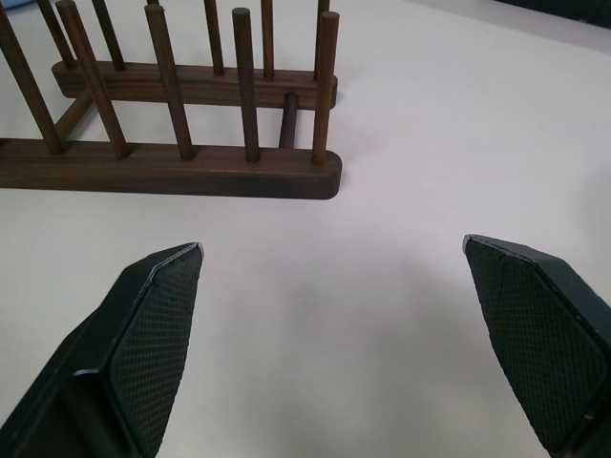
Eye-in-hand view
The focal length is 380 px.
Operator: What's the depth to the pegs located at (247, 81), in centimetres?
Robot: ~17.8 cm
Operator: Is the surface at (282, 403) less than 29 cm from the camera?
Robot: yep
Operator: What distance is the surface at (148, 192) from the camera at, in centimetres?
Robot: ~21.8 cm
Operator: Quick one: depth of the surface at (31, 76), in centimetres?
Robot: ~18.5 cm
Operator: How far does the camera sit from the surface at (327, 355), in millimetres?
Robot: ~154 mm
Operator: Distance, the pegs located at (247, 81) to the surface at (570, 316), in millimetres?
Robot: ~159 mm
